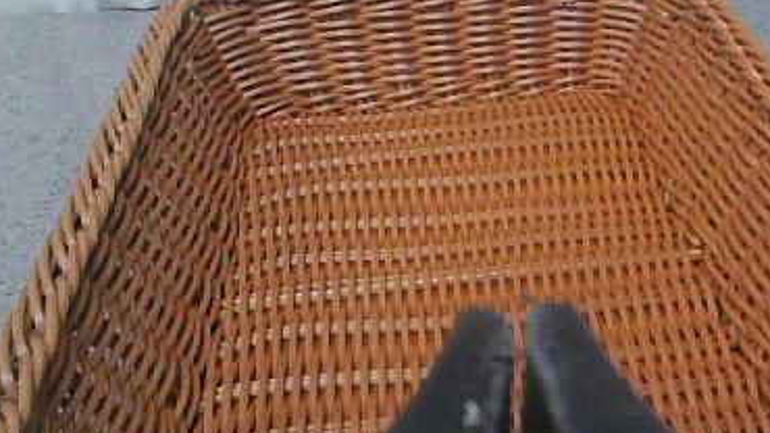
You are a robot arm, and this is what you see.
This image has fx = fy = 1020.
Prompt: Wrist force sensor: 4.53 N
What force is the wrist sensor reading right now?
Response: The wrist force sensor reads 4.53 N.

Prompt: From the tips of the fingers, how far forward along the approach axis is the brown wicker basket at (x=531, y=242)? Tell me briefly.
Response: Roughly 24.6 cm.

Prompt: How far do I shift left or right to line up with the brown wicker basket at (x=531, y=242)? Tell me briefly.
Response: 1.1 cm to the right to line up with the brown wicker basket at (x=531, y=242).

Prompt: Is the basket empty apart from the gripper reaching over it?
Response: Yes, there is nothing lying in the basket.

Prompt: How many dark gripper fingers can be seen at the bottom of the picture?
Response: Two fingers

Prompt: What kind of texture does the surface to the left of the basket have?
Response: Fine grey speckles

